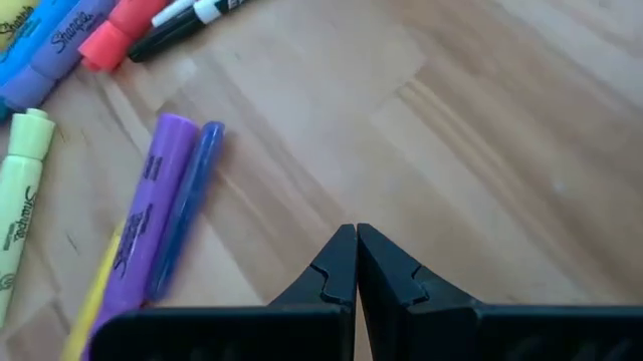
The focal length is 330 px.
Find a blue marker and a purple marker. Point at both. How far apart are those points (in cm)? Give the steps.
Blue marker: pixel (199, 170), depth ~ 15.2 cm
Purple marker: pixel (175, 134), depth ~ 15.4 cm
Gap across the image ~ 2.1 cm
Depth gap = 15.4 - 15.2 = 0.2 cm
Straight-line distance = sqrt(gap across the image**2 + depth gap**2) = sqrt(2.1**2 + 0.2**2) = 2.1 cm
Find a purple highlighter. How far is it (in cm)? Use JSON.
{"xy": [27, 86], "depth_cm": 18.9}
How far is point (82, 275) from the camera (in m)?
0.170
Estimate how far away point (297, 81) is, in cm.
16.0
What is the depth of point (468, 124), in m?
0.135
